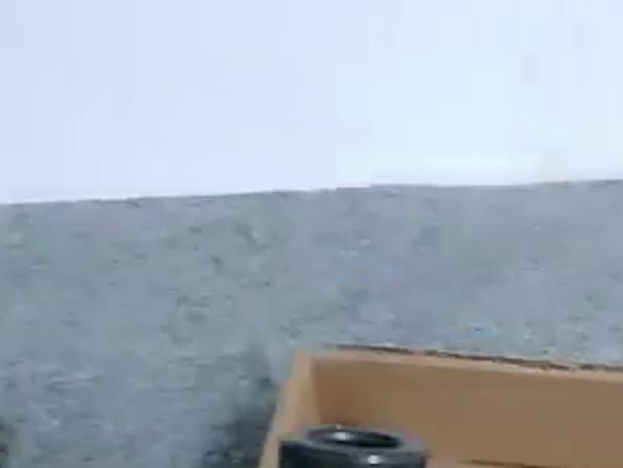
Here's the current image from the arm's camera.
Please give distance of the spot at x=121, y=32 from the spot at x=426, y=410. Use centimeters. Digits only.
23.5
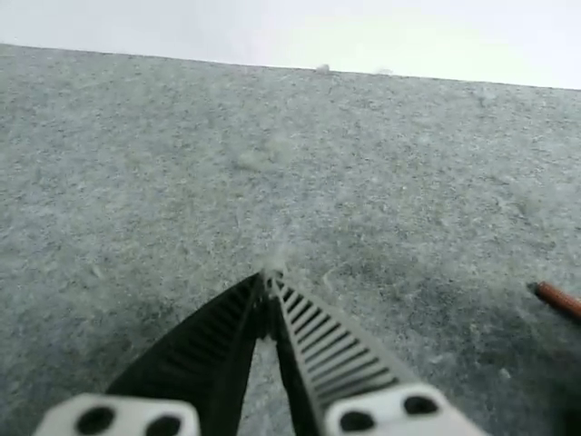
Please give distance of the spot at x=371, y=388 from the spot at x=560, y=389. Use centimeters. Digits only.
16.9
